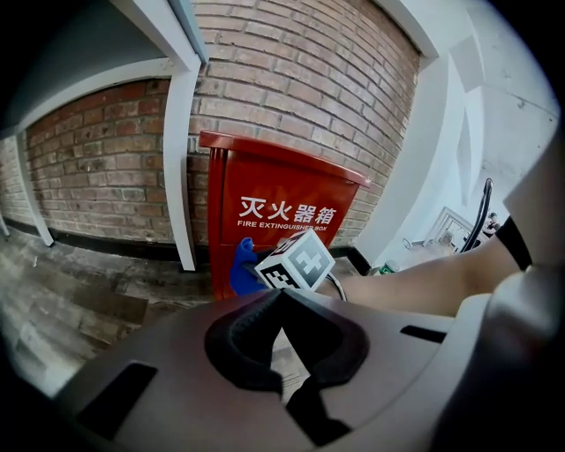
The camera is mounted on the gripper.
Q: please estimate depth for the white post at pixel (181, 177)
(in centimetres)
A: 30.9 cm.
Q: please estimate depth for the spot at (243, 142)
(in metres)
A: 0.177 m.
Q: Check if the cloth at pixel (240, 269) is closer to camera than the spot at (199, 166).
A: Yes.
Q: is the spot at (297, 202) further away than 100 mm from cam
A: Yes.
